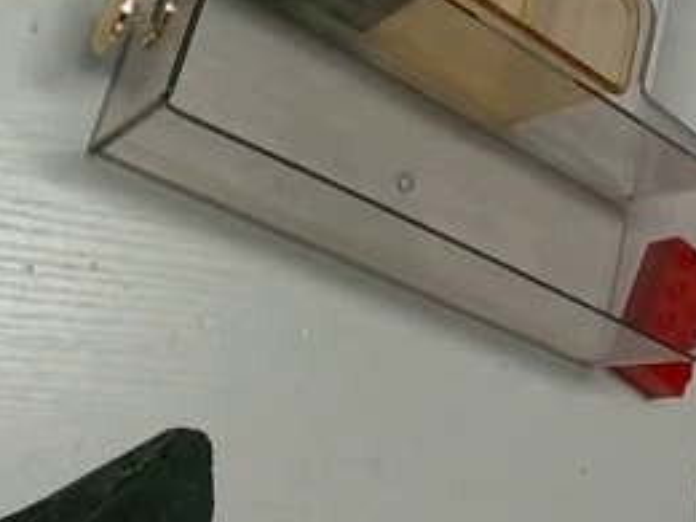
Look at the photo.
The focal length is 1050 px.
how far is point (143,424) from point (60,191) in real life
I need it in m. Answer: 0.075 m
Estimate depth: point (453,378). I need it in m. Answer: 0.399 m
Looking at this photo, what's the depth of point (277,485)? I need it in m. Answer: 0.356 m
